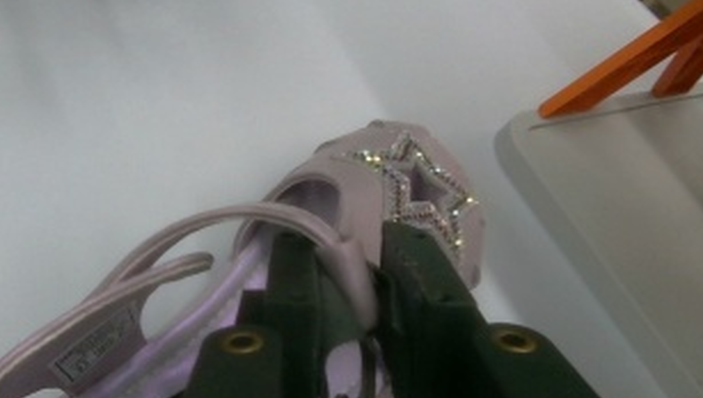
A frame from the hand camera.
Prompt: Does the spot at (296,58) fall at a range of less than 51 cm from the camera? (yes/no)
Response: Yes.

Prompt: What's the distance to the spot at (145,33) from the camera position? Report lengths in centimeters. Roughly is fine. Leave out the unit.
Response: 21

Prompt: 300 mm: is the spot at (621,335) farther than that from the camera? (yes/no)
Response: No.

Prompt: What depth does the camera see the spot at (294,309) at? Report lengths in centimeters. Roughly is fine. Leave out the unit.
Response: 7

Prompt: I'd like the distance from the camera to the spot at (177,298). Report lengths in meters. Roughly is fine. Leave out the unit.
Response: 0.15

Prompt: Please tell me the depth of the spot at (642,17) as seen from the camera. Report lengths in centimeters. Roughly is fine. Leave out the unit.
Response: 42

